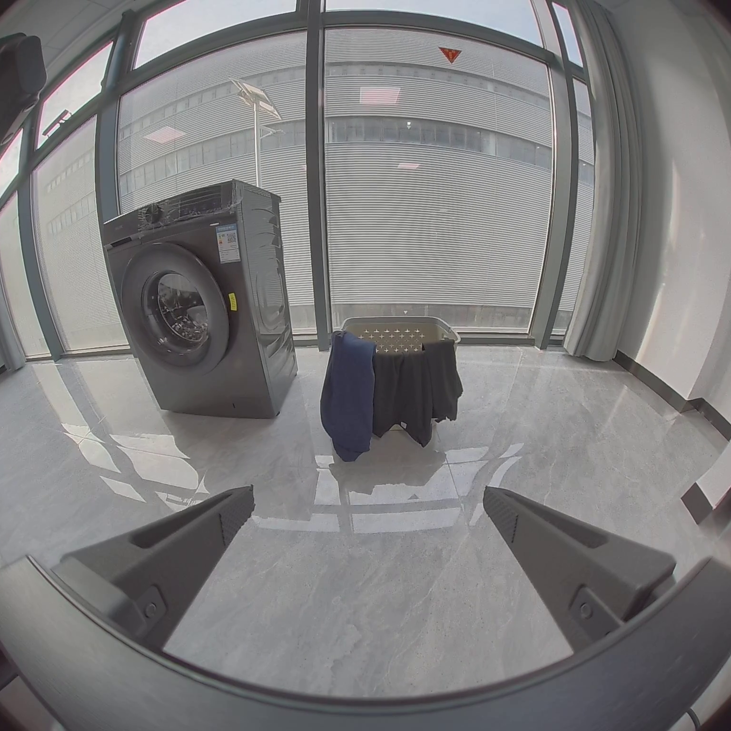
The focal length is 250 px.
What's the distance from my viewpoint to the washing machine at pixel column 195, row 262? Round it.

About 61 centimeters.

would the dark blue garment at pixel column 347, row 397 be more than 30 centimeters across
Reply YES or NO.

NO.

At what distance from the camera does the dark blue garment at pixel column 347, row 397 appear? Round it.

About 73 centimeters.

